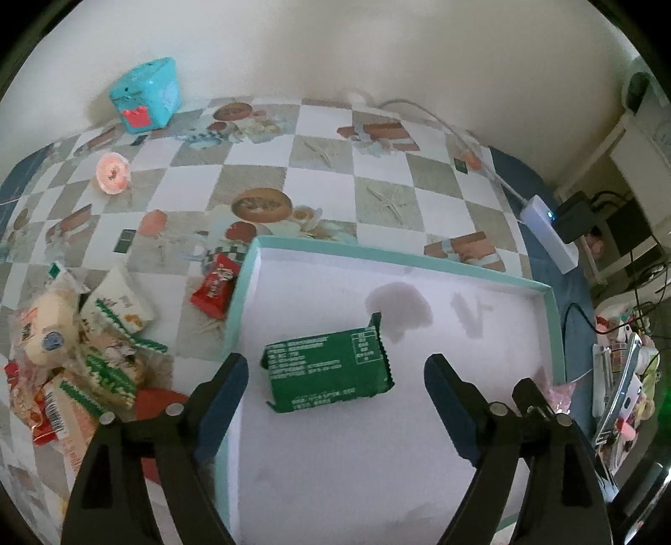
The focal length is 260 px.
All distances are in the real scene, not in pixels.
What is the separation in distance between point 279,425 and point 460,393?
0.384ft

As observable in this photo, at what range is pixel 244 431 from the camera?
5.54 inches

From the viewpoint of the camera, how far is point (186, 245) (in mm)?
183

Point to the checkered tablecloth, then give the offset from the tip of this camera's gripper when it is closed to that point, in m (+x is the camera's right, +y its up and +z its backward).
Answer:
[319,155], offset (-0.015, 0.172, -0.112)

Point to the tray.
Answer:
(555,331)

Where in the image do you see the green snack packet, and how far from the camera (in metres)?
(329, 371), 0.141 metres

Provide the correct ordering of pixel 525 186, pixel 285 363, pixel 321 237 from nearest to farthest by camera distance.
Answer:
pixel 285 363 < pixel 321 237 < pixel 525 186

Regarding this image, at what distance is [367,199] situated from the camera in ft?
0.751

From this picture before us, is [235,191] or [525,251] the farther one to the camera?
[525,251]

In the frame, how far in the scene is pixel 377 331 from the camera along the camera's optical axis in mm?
159

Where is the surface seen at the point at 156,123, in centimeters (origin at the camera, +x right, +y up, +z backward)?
(-23.0, 21.3, -22.1)

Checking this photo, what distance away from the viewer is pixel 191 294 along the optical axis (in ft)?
0.558

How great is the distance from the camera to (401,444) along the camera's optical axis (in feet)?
0.502

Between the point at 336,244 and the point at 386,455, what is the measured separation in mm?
150

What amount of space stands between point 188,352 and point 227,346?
0.047 meters

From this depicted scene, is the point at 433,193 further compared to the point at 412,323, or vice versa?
the point at 433,193

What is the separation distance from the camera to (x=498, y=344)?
0.639 ft

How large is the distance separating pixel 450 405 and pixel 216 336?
149 millimetres

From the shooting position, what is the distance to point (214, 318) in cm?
16.8

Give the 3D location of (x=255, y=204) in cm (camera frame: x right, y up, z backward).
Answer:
(-6.8, 7.2, -20.7)
